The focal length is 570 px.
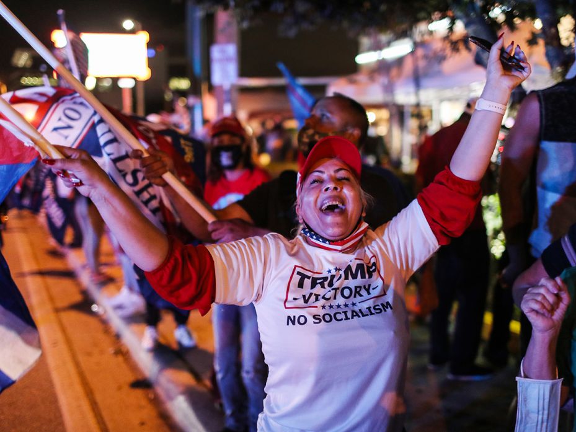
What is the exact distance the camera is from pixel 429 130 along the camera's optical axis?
1457 centimetres

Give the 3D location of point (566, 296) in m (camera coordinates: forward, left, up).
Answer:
(1.98, -0.97, -0.28)

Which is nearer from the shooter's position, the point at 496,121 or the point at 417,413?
the point at 496,121

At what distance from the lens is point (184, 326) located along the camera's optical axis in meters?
5.72

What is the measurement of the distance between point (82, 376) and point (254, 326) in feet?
7.38

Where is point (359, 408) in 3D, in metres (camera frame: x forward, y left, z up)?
(2.02, -0.25, -0.68)

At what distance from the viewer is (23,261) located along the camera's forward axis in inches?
366

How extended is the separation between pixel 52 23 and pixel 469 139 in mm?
2688

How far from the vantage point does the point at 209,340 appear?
589 centimetres

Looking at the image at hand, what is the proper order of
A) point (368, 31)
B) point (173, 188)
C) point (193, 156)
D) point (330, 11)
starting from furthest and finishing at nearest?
point (368, 31)
point (330, 11)
point (193, 156)
point (173, 188)

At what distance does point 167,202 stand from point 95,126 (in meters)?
0.63

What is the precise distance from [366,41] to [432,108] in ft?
15.0

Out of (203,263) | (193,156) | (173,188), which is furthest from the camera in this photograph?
(193,156)

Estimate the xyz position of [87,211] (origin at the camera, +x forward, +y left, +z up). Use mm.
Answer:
(7810, 2749, 68)

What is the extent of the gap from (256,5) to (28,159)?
3.84 meters

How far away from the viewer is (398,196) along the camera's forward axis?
3095mm

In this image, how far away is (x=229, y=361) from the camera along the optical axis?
3760 mm

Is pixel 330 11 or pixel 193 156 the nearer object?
pixel 193 156

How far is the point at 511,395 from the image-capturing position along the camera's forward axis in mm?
4347

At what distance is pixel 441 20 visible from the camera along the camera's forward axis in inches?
215

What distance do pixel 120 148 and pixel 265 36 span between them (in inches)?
1052

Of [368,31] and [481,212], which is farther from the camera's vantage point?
[368,31]

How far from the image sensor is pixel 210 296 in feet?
6.34
